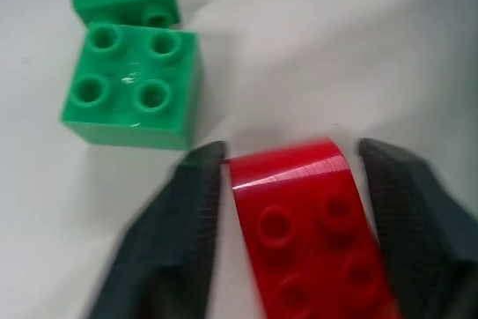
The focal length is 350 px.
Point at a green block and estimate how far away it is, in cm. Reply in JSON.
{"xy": [134, 92], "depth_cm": 9.5}
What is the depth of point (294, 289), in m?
0.081
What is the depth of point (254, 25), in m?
0.129
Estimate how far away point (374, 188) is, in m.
0.096
